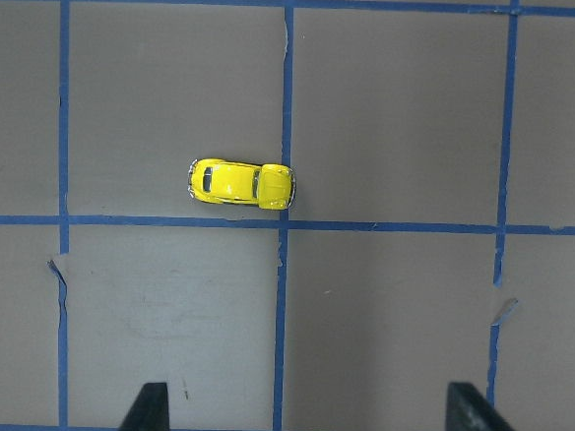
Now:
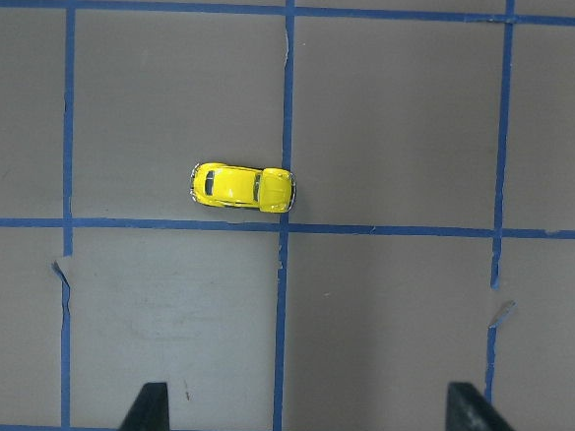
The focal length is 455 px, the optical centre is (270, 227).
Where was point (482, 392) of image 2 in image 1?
[484, 391]
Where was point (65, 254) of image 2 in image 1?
[61, 252]
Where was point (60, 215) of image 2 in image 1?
[56, 213]
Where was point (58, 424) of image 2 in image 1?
[56, 424]
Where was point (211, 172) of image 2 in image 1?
[209, 168]
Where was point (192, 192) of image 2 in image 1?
[190, 188]
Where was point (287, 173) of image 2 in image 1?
[287, 169]
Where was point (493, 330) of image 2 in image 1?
[496, 328]
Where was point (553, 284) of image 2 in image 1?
[557, 282]
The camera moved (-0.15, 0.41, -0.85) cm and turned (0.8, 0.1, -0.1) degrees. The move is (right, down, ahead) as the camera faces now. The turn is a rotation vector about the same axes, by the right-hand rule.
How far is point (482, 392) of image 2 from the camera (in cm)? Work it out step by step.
Match in image 1: (484, 391)
Lens distortion: small
Without the rotation = (484, 391) rotated by (-0.8, -0.1, 0.1) degrees = (484, 398)
Shift in y = 398 - 392 = 6 px, too small to triangulate
Estimated depth ~ 52.4 cm
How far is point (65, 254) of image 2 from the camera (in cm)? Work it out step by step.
Match in image 1: (61, 252)
Lens distortion: small
Without the rotation = (61, 252) rotated by (-0.8, -0.1, 0.1) degrees = (60, 258)
Shift in x = 60 - 65 = -5 px, too small to triangulate
Estimated depth ~ 51.1 cm
